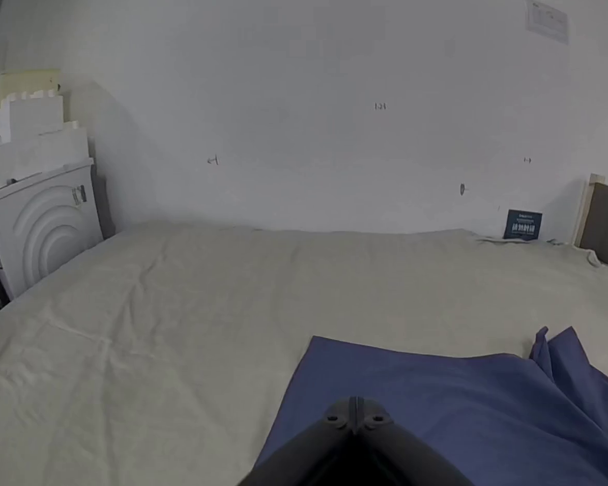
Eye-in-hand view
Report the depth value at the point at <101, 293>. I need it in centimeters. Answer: around 66.2cm
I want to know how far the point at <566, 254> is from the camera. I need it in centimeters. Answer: around 77.6cm
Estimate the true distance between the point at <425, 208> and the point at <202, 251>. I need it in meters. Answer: around 0.812m
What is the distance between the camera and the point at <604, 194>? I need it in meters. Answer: around 0.711m
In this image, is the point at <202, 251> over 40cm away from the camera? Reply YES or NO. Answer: YES
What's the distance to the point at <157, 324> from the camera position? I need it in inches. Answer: around 21.5in
